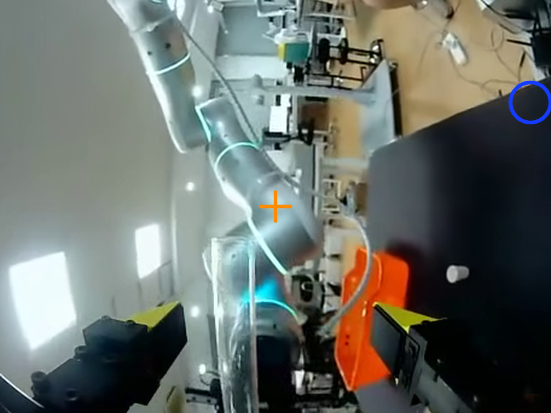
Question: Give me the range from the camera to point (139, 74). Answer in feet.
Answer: Roughly 8.1 feet.

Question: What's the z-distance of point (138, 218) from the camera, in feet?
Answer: Roughly 9.2 feet.

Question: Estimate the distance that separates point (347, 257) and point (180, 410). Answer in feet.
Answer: Roughly 12.6 feet.

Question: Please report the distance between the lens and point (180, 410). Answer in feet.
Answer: Roughly 10.3 feet.

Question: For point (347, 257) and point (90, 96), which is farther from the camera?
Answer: Point (347, 257).

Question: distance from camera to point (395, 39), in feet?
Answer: Roughly 5.7 feet.

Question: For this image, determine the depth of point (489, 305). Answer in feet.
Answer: Roughly 0.7 feet.

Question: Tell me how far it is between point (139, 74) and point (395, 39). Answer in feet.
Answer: Roughly 9.2 feet.

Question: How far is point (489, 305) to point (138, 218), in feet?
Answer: Roughly 10.6 feet.

